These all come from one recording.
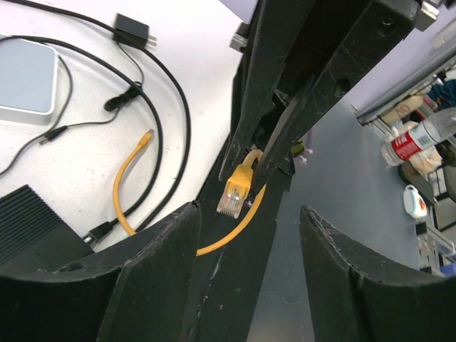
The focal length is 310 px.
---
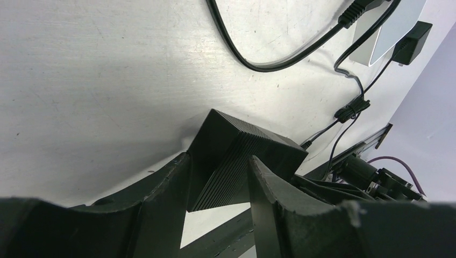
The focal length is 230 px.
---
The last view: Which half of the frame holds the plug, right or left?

Right.

